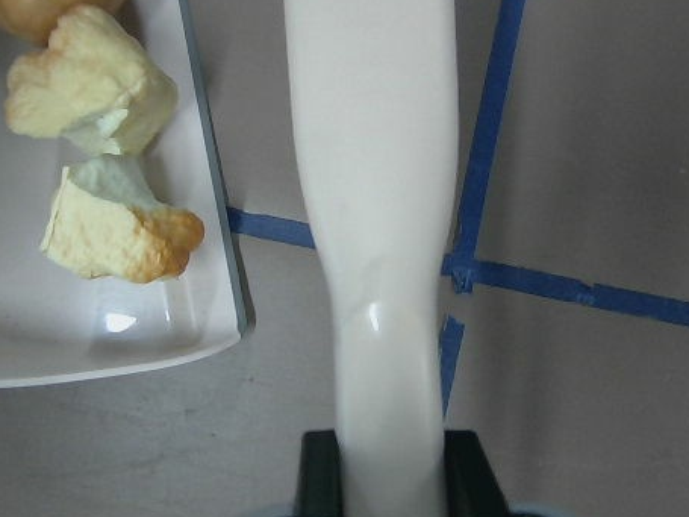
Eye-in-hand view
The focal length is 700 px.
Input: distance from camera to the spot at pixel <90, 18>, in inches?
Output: 9.4
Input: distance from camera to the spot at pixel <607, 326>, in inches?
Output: 10.9
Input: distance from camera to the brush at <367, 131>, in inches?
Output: 6.3
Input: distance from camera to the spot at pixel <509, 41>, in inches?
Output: 10.8
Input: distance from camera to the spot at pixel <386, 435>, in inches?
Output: 5.9
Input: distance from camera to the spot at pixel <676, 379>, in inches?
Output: 10.9
